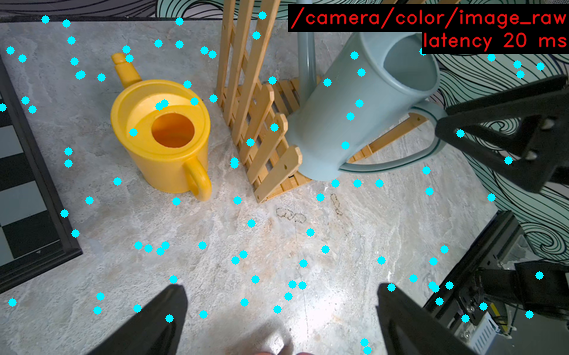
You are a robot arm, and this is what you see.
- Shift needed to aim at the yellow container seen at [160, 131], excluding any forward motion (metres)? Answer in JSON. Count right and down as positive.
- {"right_m": -0.136, "down_m": -0.033}
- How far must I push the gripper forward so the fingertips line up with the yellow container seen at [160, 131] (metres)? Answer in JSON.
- {"result_m": 0.162}
